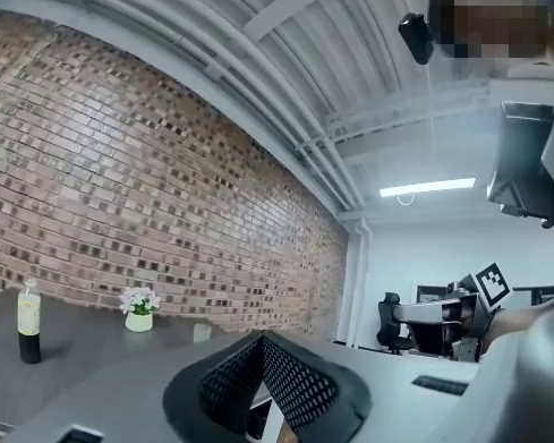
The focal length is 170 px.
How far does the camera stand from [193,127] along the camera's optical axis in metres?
1.126

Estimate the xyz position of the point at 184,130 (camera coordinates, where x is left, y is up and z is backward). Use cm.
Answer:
(64.8, 66.5, -106.7)

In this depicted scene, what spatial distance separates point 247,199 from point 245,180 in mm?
172

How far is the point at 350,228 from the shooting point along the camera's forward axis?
352.1 centimetres

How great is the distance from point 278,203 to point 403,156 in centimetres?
192.0

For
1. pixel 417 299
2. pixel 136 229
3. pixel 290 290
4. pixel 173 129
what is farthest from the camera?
pixel 417 299

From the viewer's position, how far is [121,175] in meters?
0.747

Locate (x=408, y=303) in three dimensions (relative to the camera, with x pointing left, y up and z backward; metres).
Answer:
(-2.315, -1.346, -2.375)

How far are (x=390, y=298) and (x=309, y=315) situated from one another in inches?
60.21

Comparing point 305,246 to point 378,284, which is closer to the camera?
point 305,246

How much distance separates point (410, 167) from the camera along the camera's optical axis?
2163 millimetres

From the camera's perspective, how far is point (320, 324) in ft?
7.810

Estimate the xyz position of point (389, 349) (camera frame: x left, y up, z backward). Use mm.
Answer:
(-1836, -1971, -2014)

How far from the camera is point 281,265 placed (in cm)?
174.5

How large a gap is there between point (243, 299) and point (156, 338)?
2.715 feet

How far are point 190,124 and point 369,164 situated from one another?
243.6 cm

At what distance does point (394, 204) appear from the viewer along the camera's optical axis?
2.576 metres

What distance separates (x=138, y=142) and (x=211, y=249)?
0.861 metres

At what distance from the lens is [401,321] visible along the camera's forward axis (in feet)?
0.655

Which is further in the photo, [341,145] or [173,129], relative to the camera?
[341,145]

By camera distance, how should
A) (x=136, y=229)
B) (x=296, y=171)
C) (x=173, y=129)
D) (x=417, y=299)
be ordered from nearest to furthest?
(x=136, y=229)
(x=173, y=129)
(x=296, y=171)
(x=417, y=299)

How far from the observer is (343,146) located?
2.131m

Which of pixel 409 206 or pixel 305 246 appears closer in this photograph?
pixel 305 246
